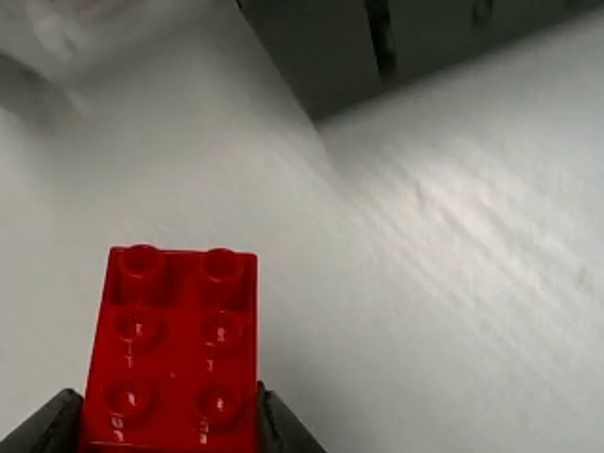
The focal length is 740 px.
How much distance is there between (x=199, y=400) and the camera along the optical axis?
13.1 centimetres

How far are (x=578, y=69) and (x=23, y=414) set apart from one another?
269 millimetres

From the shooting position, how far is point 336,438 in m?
0.297

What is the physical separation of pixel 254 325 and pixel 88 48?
186 mm

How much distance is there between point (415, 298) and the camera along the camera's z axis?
29.9 centimetres

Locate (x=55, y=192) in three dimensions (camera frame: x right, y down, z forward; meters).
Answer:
(-0.111, -0.016, 0.329)

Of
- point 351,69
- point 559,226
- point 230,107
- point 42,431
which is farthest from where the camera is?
point 230,107

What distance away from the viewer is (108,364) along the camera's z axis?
0.135 meters

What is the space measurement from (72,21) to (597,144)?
0.197m

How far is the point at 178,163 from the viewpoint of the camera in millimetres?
321

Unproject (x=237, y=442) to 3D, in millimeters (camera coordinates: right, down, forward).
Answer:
(-11, 38, 127)

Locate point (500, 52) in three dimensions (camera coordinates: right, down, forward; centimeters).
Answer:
(7.3, -6.4, 30.0)

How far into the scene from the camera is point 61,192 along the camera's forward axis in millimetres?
328

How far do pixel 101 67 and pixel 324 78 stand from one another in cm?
12.4

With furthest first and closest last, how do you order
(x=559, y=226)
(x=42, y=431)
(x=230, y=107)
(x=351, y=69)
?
(x=230, y=107)
(x=559, y=226)
(x=351, y=69)
(x=42, y=431)

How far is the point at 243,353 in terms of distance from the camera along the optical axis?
14.1 centimetres

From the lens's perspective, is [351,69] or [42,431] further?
[351,69]

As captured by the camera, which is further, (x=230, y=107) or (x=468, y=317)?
(x=230, y=107)

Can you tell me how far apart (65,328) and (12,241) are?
0.048 m

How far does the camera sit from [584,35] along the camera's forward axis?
0.300 meters

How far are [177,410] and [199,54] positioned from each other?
0.730 feet

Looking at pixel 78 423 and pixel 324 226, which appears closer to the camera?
pixel 78 423

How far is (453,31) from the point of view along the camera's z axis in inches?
10.11
